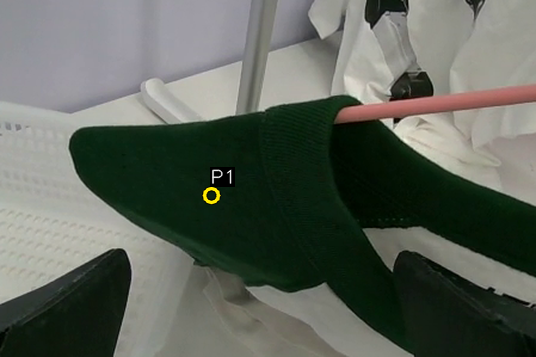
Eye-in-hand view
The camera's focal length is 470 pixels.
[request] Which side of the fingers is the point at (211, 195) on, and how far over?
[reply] 2.2 cm to the left
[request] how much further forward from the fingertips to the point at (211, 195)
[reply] 3.8 cm
